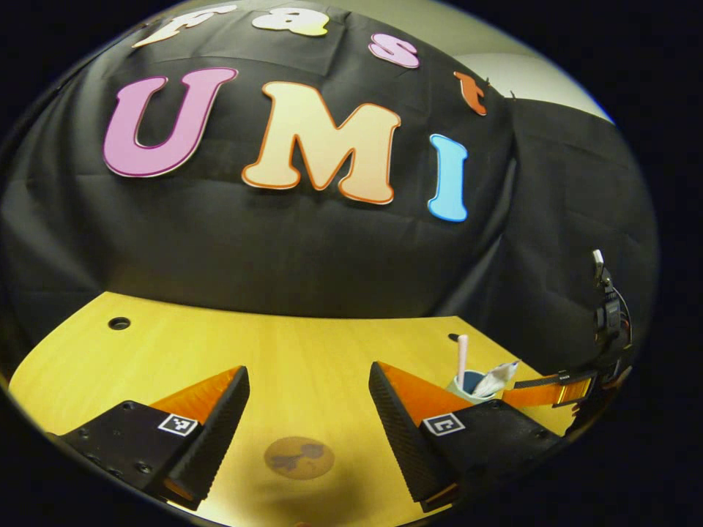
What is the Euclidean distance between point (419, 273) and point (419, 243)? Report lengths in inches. 4.1
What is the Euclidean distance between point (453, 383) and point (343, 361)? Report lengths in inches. 9.4
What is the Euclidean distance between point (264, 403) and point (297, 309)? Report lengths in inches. 12.6
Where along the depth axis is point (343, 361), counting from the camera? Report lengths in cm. 45.4
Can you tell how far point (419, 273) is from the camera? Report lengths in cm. 68.4
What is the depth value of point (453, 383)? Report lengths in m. 0.297
